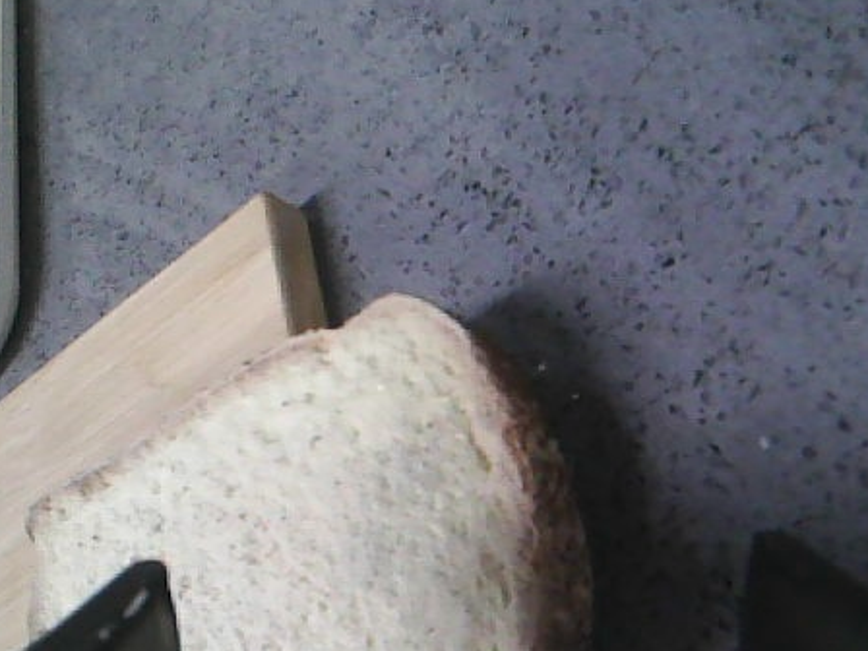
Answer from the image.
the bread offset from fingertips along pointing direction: 5.9 cm.
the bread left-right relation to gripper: Left.
